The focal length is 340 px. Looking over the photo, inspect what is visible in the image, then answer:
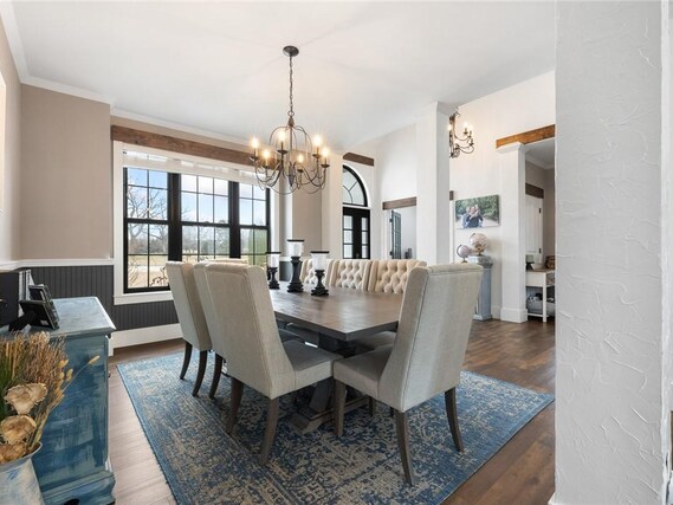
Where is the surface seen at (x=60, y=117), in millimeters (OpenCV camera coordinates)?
(-2660, -1301, 3264)

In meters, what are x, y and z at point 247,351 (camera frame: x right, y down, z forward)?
(-0.46, 0.51, 1.74)

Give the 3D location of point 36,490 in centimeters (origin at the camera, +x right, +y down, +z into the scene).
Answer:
(-109, 86, 122)

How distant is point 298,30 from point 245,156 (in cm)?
255

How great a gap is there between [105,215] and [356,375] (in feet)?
10.6

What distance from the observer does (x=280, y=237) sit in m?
5.18

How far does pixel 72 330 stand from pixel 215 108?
9.87 ft

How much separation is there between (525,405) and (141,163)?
4.41 m

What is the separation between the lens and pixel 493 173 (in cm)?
534

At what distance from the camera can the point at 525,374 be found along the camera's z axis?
9.65ft

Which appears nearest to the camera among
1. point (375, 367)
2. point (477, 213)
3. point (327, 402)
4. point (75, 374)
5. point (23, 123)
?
point (75, 374)

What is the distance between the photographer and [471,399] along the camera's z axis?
244 cm

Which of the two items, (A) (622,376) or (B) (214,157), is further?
(B) (214,157)

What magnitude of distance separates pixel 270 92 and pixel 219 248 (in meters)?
2.21

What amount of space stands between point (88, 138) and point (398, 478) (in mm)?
3996

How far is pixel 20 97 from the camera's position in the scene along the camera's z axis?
3.04 meters

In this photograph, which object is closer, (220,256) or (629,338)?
(629,338)

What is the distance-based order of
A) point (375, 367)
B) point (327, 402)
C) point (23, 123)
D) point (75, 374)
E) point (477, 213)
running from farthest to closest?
point (477, 213) → point (23, 123) → point (327, 402) → point (375, 367) → point (75, 374)

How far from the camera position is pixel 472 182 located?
561 cm

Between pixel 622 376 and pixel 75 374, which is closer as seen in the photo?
pixel 622 376

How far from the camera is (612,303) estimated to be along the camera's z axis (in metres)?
0.87

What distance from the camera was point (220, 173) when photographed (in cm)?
453

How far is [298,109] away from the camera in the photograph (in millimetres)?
3764
